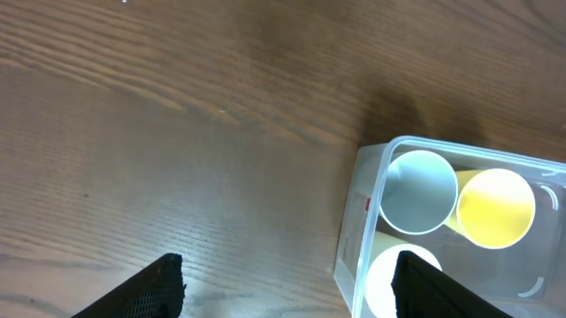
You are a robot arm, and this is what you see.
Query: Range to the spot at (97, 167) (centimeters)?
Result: about 32.5cm
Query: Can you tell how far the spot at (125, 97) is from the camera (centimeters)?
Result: about 32.5cm
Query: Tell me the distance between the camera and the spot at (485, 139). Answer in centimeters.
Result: about 38.7cm
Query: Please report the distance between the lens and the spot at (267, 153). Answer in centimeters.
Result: about 35.0cm
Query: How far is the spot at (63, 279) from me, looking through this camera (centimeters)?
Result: about 32.7cm
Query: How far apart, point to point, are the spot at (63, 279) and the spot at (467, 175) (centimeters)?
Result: about 42.3cm
